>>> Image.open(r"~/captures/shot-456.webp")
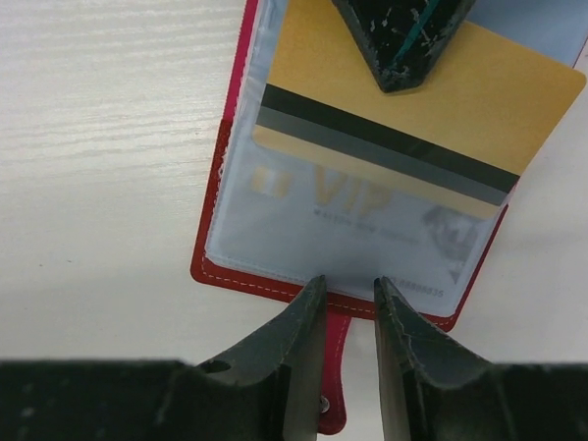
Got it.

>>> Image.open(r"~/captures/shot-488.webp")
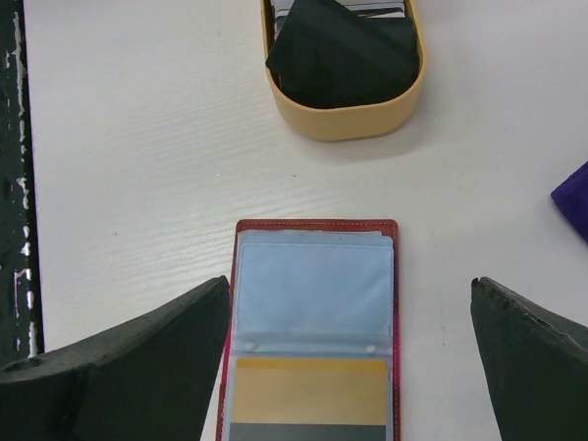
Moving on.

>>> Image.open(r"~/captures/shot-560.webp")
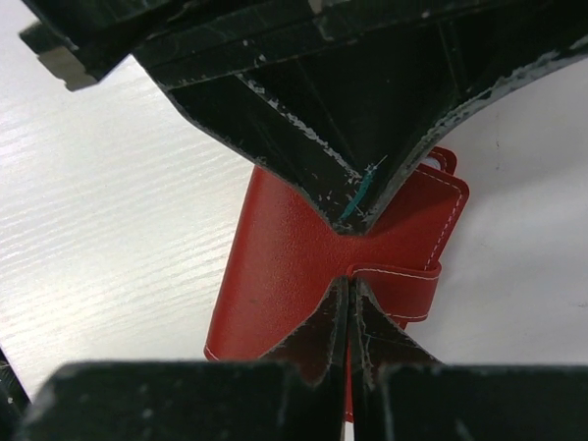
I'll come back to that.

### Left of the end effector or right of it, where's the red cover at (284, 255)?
Left, that's it.

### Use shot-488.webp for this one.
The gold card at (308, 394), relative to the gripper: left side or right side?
Left, judging by the image.

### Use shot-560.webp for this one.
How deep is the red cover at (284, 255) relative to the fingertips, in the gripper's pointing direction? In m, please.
0.013 metres in the pointing direction.

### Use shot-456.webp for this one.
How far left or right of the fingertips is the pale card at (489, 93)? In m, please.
For the pale card at (489, 93): 0.041 metres to the right.

